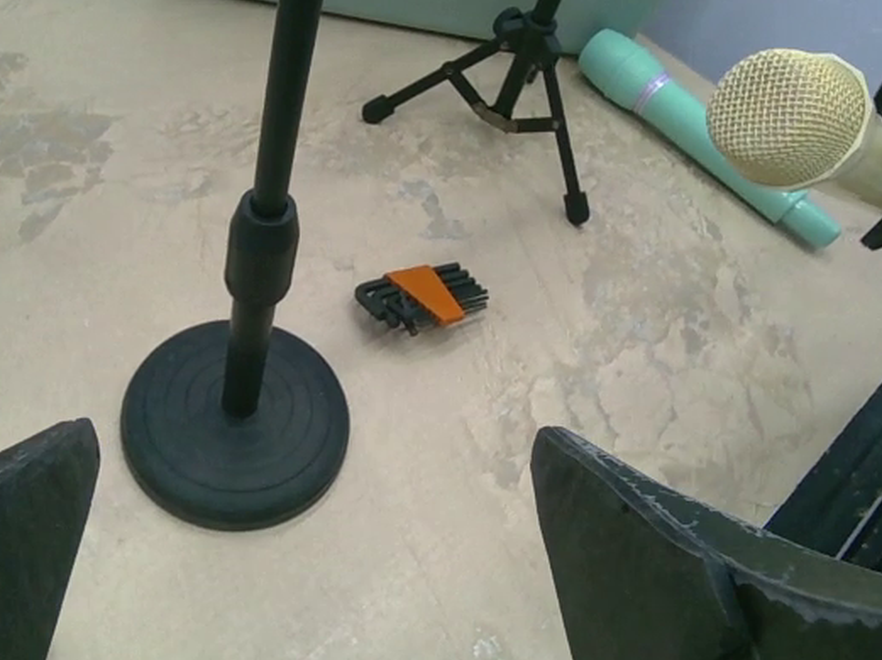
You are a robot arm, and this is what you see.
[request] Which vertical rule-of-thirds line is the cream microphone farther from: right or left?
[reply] left
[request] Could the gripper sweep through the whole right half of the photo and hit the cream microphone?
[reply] yes
